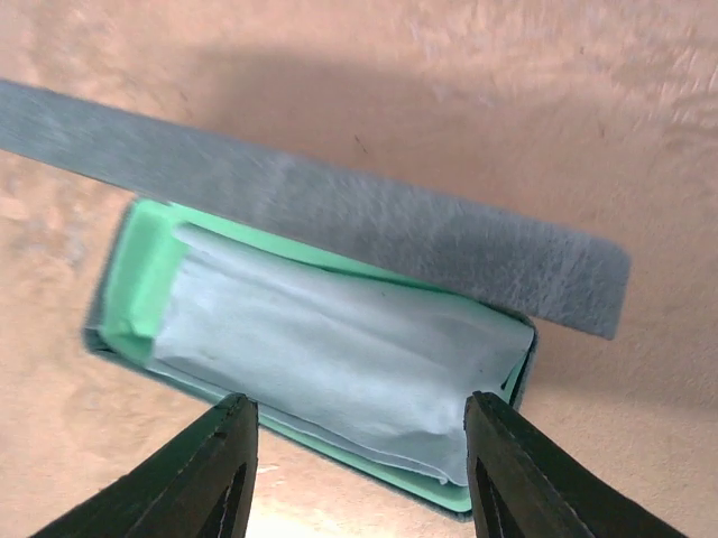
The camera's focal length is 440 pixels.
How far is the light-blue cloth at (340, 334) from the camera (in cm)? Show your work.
Actual size ~ 5.7 cm
Opposite edges: (311, 434), (357, 277)
Size in pixels = sqrt((357 - 311)**2 + (434 - 277)**2) = 164 px
Distance from the camera = focal length * actual size / size in pixels = 440 * 5.7 / 164 = 15.3 cm
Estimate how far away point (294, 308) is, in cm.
17.0
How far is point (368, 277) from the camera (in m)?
0.154
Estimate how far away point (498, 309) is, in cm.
14.3
